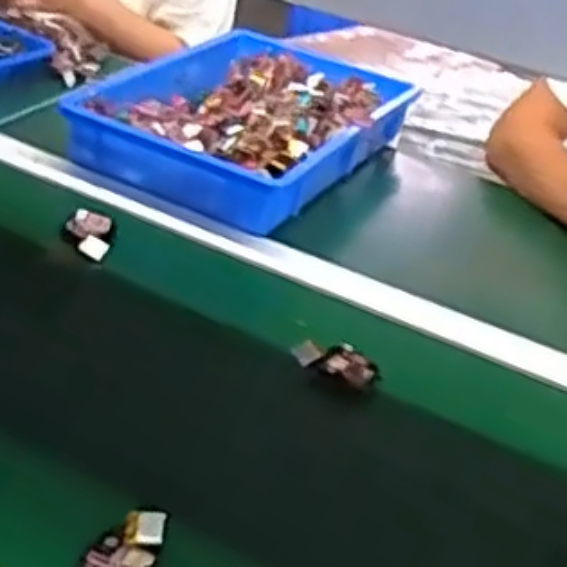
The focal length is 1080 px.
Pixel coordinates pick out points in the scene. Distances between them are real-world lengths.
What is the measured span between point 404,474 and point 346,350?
4.17 inches

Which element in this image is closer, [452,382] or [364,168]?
[452,382]

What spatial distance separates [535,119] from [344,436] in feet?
1.536

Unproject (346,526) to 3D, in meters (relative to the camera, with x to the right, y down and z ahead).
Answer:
(0.046, 0.179, 0.825)

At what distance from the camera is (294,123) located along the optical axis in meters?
1.029

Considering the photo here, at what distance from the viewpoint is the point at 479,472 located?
0.850m

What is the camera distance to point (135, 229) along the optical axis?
2.963 feet

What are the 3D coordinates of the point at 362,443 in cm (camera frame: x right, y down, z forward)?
(5.8, 11.9, 82.6)

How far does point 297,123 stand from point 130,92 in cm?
18.7

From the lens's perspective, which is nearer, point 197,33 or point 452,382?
point 452,382

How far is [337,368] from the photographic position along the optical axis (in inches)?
31.25

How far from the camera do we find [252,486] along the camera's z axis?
0.798 metres

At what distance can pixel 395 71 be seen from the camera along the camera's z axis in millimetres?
1522

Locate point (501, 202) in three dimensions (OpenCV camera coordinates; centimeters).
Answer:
(22.4, -8.4, 113.3)

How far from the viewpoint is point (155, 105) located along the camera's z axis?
109.2 centimetres

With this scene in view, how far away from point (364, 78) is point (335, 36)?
1.514 metres

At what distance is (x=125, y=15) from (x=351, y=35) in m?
1.501

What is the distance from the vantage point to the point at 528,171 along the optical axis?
44.12 inches

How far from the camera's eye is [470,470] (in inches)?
33.41

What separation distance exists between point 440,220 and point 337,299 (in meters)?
0.290

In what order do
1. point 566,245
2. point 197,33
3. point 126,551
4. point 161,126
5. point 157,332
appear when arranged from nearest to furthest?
point 126,551 → point 157,332 → point 161,126 → point 566,245 → point 197,33

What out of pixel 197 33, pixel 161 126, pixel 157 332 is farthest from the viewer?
pixel 197 33

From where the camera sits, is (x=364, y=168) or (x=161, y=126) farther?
(x=364, y=168)
